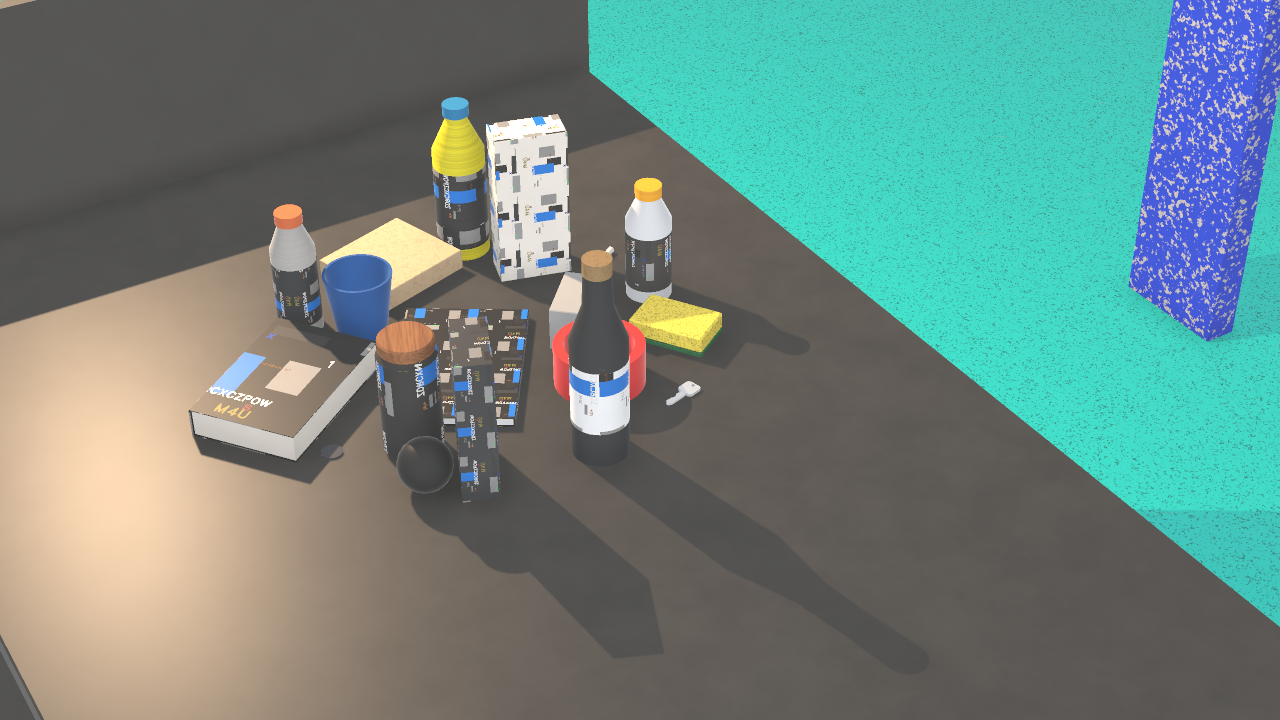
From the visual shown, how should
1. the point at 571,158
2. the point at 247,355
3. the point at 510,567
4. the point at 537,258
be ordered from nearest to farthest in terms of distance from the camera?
the point at 510,567
the point at 247,355
the point at 537,258
the point at 571,158

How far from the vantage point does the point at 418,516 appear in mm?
2049

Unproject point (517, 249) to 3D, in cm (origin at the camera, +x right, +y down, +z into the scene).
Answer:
(-13.9, -12.5, 236.5)

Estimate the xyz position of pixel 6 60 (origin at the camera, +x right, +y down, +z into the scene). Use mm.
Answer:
(-720, -340, 2373)

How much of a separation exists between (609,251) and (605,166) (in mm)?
205

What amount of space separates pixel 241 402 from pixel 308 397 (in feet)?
0.22

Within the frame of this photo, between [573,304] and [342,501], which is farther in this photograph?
[573,304]

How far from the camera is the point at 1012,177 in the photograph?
408.6 cm

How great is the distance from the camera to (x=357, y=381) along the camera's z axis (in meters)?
2.21

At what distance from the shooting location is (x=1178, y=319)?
3674mm

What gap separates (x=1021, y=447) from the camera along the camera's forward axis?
2133 mm

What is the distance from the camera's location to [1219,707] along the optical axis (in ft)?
6.01

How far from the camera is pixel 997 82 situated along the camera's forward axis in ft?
14.44

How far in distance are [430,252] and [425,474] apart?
421 mm

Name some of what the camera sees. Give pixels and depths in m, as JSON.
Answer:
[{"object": "coin", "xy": [331, 451], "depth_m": 2.130}, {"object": "jar", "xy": [408, 384], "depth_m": 2.052}]

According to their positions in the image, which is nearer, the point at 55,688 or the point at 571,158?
the point at 55,688

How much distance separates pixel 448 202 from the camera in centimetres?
237.8

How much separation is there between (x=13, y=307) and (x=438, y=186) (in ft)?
1.63
